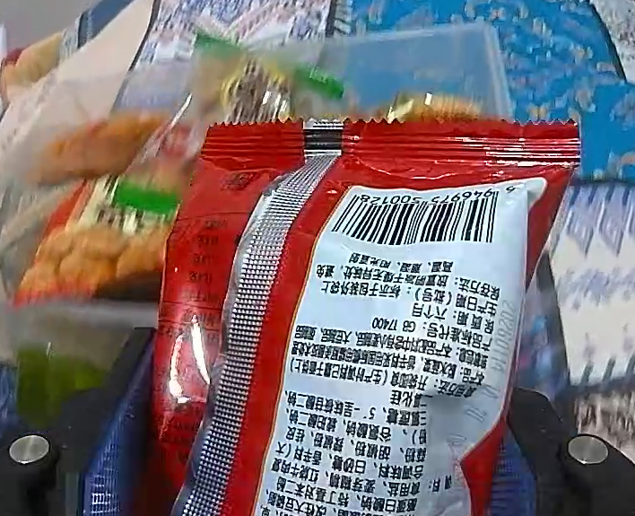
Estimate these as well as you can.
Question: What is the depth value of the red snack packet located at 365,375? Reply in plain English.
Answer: The red snack packet located at 365,375 has a depth from the camera of 8.5 cm.

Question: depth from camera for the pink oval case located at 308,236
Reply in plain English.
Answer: There isn't a pink oval case in this view.

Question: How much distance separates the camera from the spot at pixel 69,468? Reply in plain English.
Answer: From the viewpoint of this photo, the spot at pixel 69,468 is 7.3 cm away.

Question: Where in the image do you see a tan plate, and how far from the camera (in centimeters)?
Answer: I don't see a tan plate.

